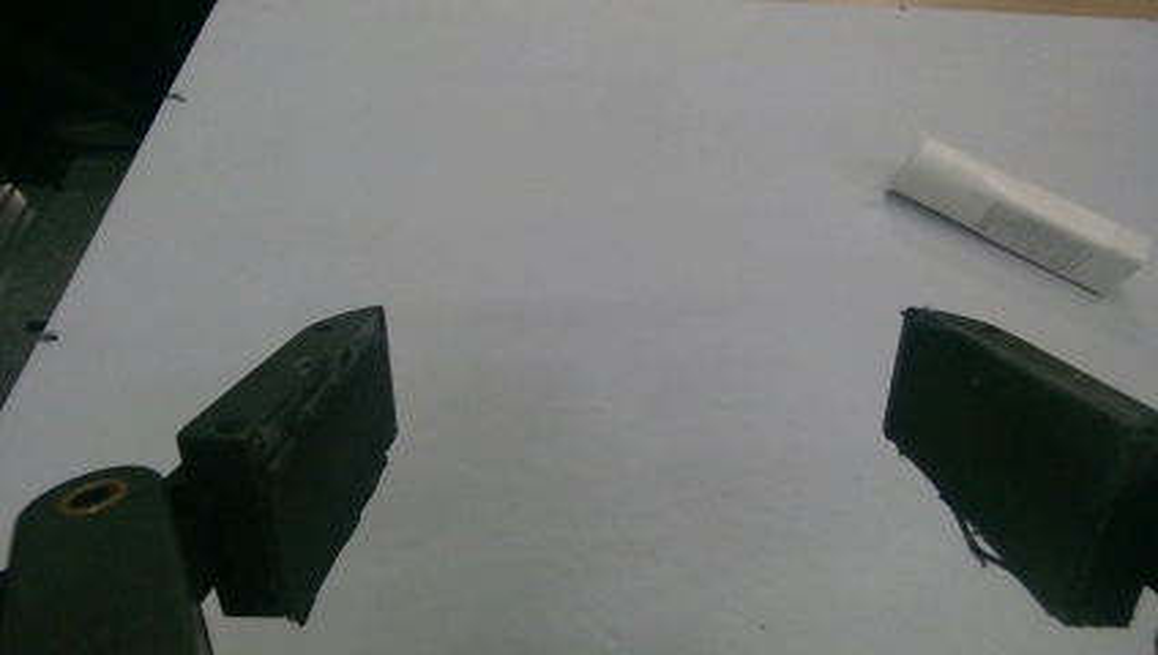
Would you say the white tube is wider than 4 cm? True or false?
False
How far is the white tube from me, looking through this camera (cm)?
22.6 cm
